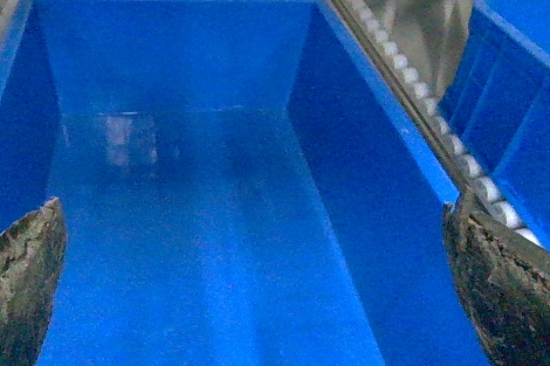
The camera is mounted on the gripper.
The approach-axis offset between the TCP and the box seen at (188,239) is 28cm.
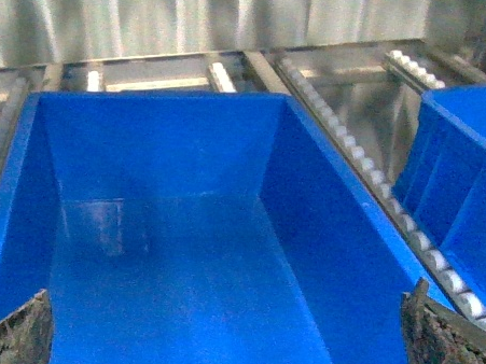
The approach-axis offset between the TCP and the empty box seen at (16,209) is 28cm.
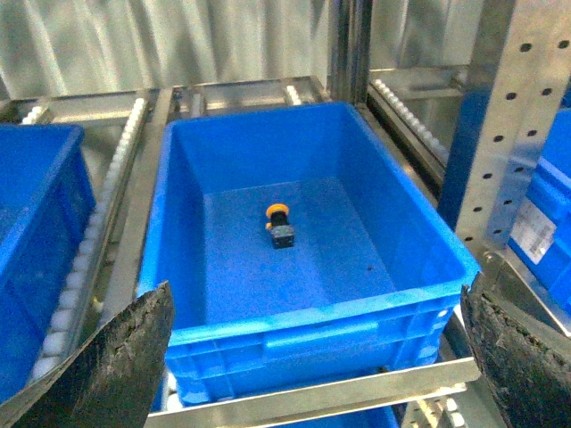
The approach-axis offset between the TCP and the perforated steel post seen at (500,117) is 29cm.
